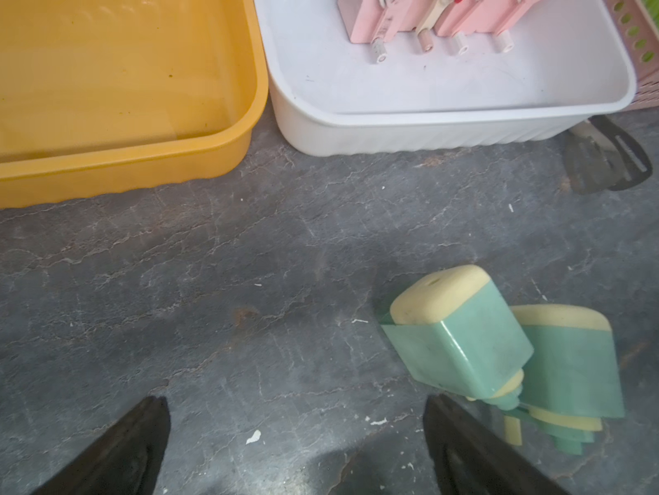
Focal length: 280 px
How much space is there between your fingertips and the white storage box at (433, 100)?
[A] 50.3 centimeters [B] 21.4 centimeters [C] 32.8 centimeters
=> [C] 32.8 centimeters
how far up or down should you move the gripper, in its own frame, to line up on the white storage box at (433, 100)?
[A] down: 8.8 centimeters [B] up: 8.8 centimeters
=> [B] up: 8.8 centimeters
